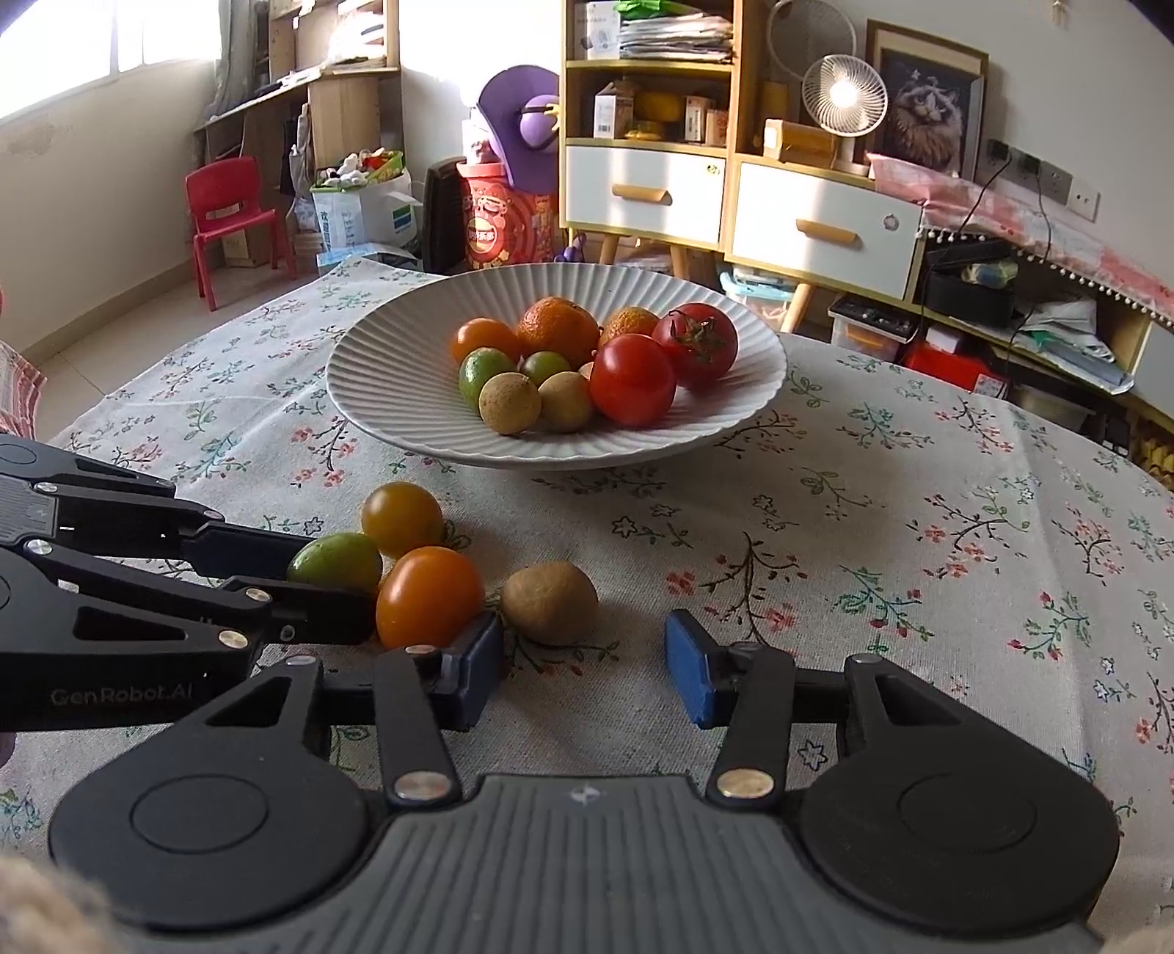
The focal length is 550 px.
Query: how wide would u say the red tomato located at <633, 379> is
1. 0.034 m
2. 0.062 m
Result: 1. 0.034 m
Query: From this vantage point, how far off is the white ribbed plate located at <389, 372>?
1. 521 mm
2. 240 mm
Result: 2. 240 mm
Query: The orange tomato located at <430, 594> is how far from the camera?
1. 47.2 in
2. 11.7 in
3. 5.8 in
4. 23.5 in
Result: 3. 5.8 in
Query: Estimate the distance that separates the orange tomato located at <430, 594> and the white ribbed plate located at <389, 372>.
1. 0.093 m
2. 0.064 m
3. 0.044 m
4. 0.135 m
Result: 4. 0.135 m
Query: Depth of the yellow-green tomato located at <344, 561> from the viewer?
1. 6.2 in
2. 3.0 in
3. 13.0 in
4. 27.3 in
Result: 1. 6.2 in
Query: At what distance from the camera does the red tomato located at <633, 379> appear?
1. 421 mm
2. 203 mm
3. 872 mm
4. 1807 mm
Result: 2. 203 mm
